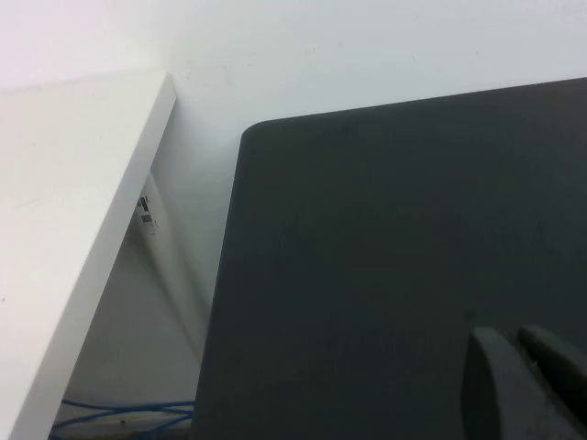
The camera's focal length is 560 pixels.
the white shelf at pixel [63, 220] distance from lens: 18.2 inches
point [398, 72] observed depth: 24.5 inches
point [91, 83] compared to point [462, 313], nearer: Point [462, 313]
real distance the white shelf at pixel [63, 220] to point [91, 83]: 9.9 inches
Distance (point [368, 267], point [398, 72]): 10.2 inches
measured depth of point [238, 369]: 15.8 inches
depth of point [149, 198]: 25.9 inches
